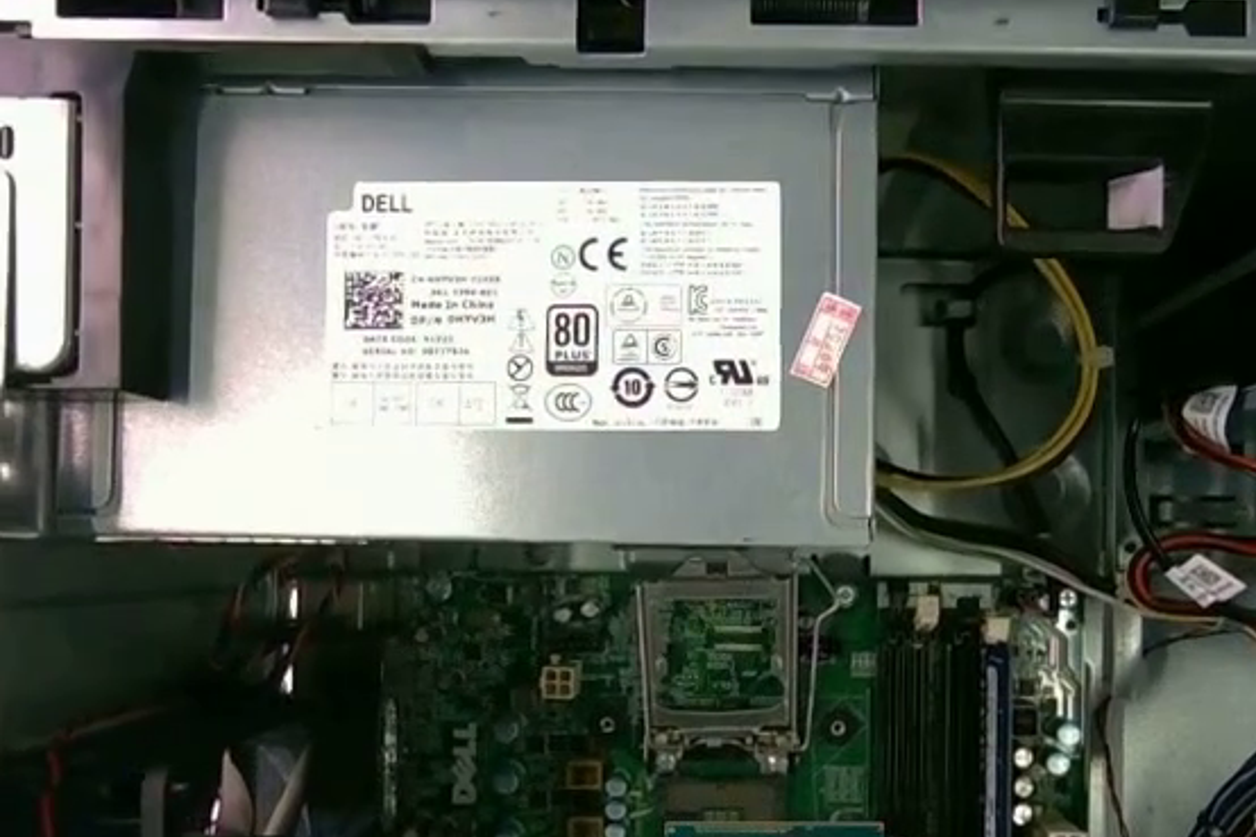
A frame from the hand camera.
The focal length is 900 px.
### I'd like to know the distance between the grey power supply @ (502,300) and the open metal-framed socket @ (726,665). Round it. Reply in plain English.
Looks like 17 cm.

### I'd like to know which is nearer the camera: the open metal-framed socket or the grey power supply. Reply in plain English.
The grey power supply, by the look of it.

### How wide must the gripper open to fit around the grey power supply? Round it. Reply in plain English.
Just about 8 cm.

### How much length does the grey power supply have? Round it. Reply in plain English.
That's around 12 cm.

